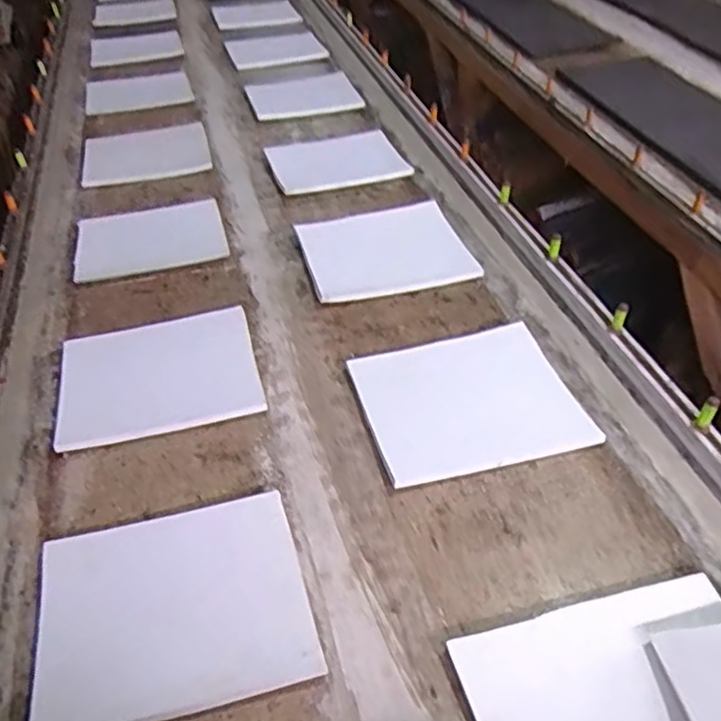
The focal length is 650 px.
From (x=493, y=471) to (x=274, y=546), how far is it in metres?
0.276

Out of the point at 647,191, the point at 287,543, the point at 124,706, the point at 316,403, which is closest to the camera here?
the point at 124,706

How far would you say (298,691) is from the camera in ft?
1.945

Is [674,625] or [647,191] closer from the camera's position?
[674,625]

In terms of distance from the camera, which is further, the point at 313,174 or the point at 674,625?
the point at 313,174

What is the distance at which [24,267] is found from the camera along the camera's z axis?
3.413 feet

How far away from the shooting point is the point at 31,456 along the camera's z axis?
0.782 m

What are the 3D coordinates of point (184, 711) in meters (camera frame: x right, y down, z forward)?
(-0.159, 0.318, 0.576)

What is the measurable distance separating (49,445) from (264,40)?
1.356m

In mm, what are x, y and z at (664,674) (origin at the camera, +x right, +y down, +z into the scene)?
(276, 286, 597)

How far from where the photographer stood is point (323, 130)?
1.404 m

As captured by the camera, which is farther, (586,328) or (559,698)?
(586,328)

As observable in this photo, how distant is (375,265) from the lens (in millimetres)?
1057

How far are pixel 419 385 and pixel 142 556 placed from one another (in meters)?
0.402

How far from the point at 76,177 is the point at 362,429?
81.1 cm

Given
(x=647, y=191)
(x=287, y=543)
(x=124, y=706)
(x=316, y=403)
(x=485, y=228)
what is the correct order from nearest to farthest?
(x=124, y=706), (x=287, y=543), (x=316, y=403), (x=485, y=228), (x=647, y=191)

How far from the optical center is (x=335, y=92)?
147.9cm

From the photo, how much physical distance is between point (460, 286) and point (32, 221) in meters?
0.758

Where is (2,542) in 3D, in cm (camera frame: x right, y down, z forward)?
(-39.5, 20.1, 69.8)

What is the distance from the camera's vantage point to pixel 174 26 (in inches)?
69.29

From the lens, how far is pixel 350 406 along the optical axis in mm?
849

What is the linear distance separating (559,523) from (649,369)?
25.6 centimetres

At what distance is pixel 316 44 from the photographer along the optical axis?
1.745 m
